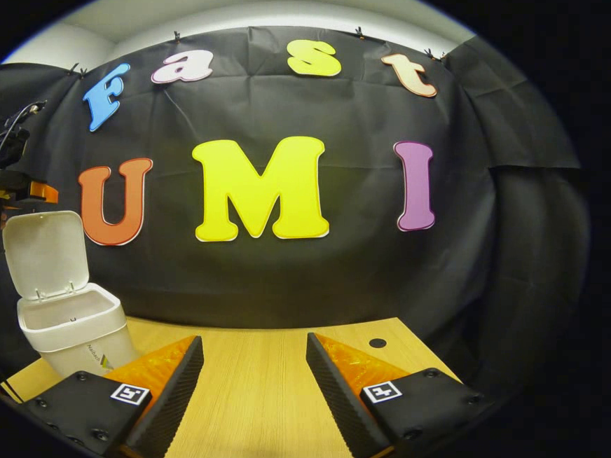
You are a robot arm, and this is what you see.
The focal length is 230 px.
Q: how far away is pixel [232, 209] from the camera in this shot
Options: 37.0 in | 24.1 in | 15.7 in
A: 24.1 in
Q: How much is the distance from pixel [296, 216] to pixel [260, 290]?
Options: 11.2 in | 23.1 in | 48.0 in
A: 11.2 in
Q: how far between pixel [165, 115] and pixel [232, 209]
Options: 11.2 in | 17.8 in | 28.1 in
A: 17.8 in
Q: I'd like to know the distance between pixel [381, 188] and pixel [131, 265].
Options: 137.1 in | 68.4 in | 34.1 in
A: 34.1 in
